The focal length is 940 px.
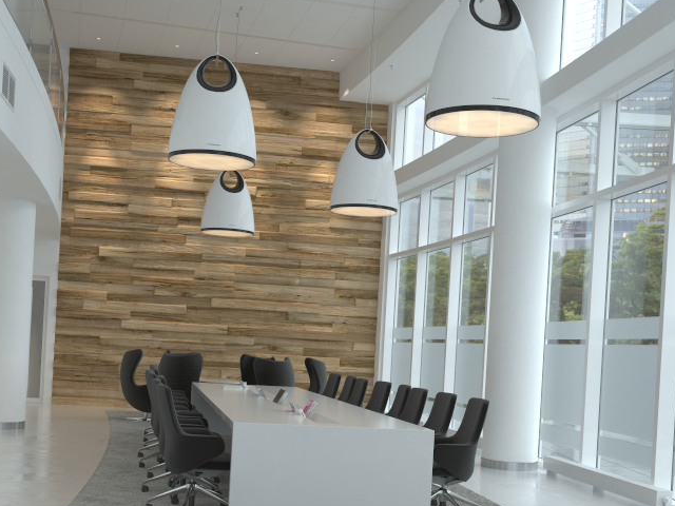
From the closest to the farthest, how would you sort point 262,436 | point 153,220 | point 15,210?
point 262,436 → point 15,210 → point 153,220

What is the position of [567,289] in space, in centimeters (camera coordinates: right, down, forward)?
(278, 45, 1144)

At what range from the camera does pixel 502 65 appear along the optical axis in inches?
276

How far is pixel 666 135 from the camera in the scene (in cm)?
953

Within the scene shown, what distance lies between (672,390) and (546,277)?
274cm

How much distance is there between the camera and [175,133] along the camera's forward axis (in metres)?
9.11

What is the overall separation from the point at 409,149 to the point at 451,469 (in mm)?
11537

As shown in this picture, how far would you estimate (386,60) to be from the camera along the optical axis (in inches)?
630

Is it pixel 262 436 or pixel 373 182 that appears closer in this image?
pixel 262 436

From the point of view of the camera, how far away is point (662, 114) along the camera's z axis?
964cm

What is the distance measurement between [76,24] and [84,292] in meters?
4.77

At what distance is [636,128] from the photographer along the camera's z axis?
10.2 meters

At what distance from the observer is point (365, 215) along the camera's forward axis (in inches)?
490

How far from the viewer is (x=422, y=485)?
6832 millimetres

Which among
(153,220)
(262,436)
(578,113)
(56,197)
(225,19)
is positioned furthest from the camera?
(153,220)

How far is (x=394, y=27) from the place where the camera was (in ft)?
51.2

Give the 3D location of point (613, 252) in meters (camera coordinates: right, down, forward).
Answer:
(3.00, 0.01, 10.40)

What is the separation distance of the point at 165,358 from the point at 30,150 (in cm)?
451

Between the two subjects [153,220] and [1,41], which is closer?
[1,41]

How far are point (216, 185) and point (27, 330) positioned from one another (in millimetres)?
3984

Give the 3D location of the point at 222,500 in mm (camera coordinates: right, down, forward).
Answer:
(-862, 1844, 6816)

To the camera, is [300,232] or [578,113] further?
[300,232]

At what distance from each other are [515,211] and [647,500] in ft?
13.1
